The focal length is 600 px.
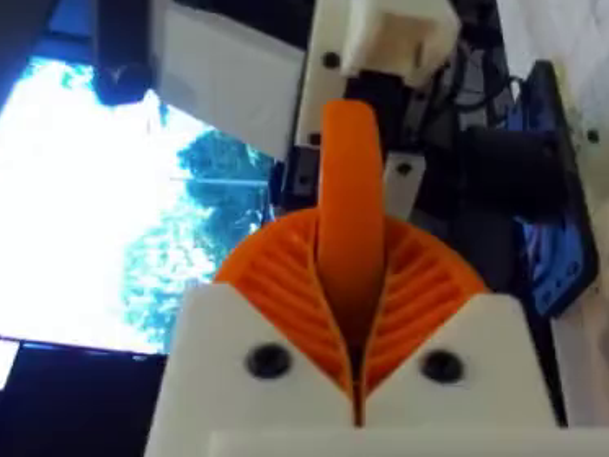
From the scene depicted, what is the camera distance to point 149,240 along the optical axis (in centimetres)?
285.6

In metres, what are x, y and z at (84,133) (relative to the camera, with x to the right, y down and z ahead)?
(-1.121, -0.491, 3.123)

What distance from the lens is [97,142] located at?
3100 millimetres

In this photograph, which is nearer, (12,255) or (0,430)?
(0,430)

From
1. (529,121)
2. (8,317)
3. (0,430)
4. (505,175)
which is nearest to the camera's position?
(505,175)

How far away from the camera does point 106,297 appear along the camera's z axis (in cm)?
266.7

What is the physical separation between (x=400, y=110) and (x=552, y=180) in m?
0.179

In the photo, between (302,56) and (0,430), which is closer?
(302,56)

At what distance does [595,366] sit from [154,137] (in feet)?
9.985

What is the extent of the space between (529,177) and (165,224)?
264.2cm

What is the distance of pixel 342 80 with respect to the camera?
10.23 inches

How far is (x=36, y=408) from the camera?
168.5 cm

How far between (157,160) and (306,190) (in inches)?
114.64

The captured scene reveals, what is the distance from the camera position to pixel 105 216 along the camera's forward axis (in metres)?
2.880

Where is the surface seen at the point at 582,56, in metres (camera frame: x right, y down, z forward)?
(0.198, -0.123, 0.410)

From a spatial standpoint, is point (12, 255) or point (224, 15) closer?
point (224, 15)

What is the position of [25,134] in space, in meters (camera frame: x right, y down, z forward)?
(-1.377, -0.469, 3.047)

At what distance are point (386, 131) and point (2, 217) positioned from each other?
2.861m

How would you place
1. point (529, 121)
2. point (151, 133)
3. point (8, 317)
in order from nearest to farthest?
point (529, 121) < point (8, 317) < point (151, 133)

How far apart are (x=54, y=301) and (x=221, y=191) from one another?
0.913 metres

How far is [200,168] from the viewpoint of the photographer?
3.117 metres

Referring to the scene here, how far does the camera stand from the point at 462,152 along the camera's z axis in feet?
1.328

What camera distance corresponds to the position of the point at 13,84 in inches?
126.18
